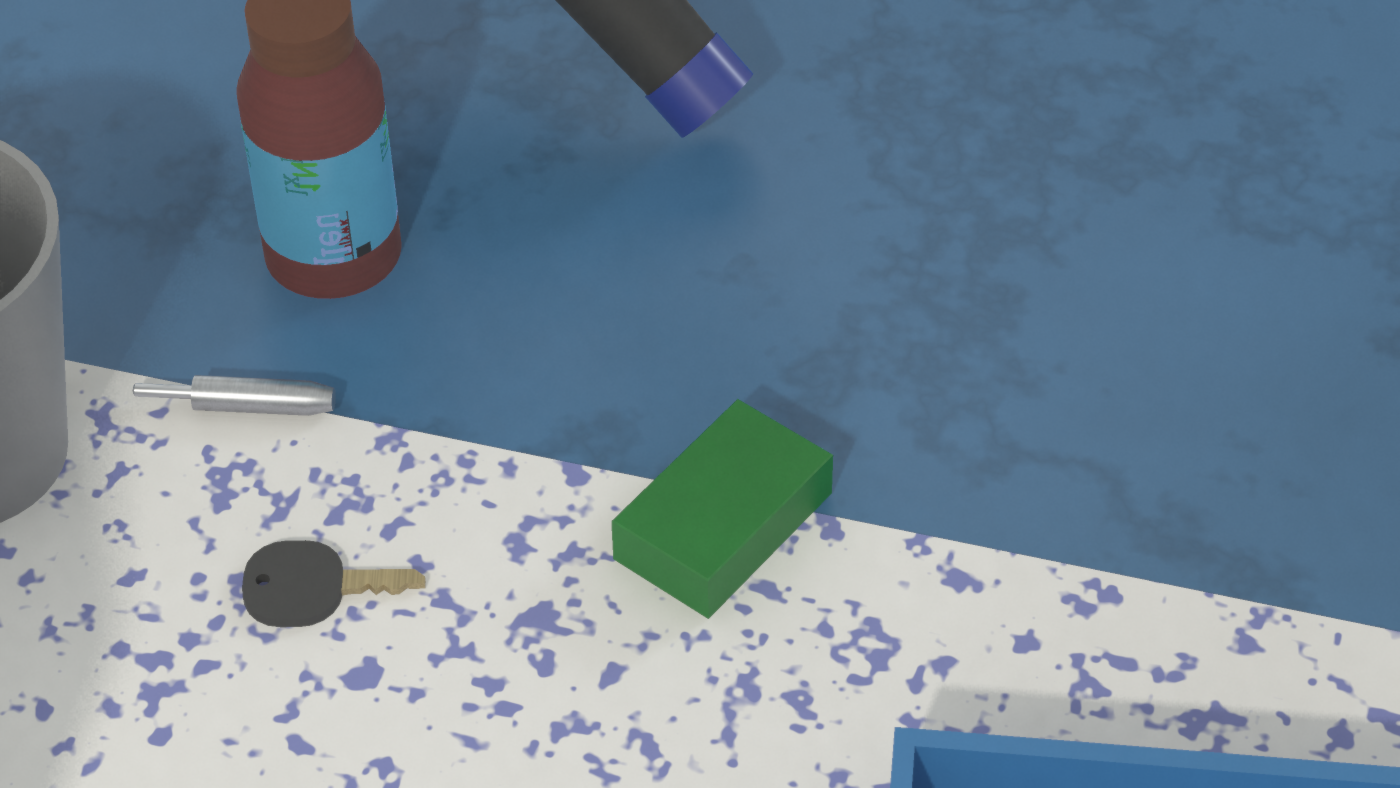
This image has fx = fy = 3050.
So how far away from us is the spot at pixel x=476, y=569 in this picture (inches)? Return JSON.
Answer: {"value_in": 33.6}
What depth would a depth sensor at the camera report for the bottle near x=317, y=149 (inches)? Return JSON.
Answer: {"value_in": 34.5}
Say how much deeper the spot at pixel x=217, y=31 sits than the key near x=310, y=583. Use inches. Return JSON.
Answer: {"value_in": 6.1}
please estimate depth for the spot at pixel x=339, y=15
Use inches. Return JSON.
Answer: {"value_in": 33.9}
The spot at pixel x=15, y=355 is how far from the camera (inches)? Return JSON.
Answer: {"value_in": 32.1}
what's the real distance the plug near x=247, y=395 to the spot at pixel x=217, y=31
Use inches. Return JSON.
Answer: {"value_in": 6.7}
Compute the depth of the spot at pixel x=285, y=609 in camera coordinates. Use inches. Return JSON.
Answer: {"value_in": 33.1}
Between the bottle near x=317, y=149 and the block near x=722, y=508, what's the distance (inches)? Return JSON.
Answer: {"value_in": 6.2}
